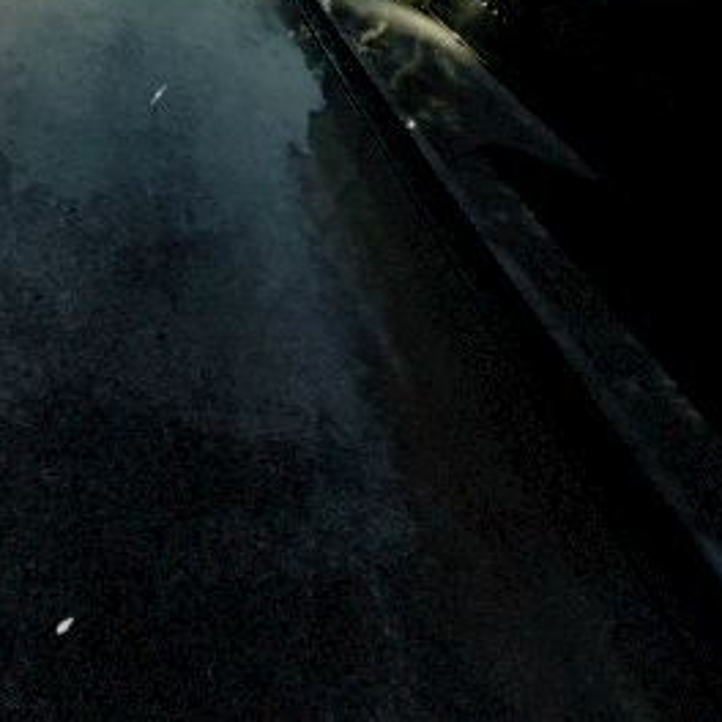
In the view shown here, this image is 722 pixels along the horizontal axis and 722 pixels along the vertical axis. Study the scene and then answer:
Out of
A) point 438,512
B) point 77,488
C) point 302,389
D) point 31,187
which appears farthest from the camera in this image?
point 31,187

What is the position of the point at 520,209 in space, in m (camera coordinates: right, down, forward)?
(2.34, -2.16, 14.44)

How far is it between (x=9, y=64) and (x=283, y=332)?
4.98m

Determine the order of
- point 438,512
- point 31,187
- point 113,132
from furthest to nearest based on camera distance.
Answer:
point 113,132 > point 31,187 > point 438,512

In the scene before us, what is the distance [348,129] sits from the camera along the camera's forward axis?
13618 millimetres

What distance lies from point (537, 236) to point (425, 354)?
20.4 feet

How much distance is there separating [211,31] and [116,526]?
41.5 ft

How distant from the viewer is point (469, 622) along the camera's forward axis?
16.0ft

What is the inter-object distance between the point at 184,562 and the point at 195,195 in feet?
17.0

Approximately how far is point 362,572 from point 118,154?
18.2 ft

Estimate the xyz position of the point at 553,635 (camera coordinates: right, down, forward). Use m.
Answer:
(1.13, 1.64, 5.12)

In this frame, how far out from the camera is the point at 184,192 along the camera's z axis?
28.4ft

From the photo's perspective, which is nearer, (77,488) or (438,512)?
(77,488)

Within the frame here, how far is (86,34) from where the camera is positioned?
1192cm

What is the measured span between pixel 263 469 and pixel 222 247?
317cm

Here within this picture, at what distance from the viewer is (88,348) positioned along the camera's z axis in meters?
5.57

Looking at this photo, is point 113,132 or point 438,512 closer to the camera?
point 438,512

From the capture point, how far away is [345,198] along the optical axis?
35.2 feet

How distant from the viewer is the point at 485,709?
4304 mm

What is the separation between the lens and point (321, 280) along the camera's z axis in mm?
8268

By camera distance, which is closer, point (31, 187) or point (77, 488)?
point (77, 488)

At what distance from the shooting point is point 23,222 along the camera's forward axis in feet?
21.9

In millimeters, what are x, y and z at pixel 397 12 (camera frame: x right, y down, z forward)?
(835, -9686, 27965)
